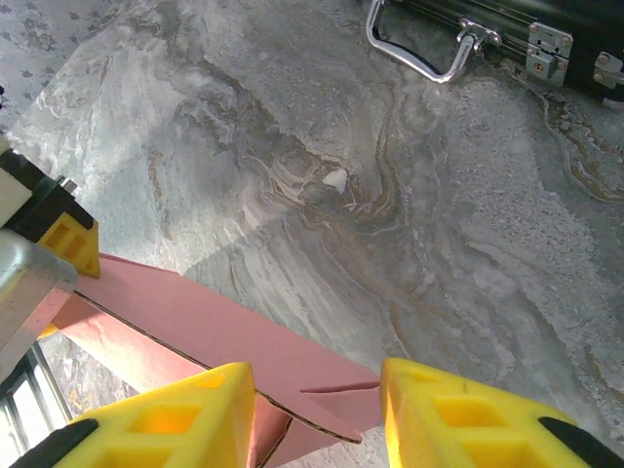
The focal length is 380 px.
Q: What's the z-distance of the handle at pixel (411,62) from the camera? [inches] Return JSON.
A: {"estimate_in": 11.7}
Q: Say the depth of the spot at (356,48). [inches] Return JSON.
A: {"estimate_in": 13.3}
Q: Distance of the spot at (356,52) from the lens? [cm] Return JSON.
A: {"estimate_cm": 33.6}
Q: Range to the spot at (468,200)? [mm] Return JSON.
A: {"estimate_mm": 249}
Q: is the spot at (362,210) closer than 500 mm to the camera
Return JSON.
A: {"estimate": true}
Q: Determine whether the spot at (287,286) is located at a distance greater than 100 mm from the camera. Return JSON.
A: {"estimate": true}
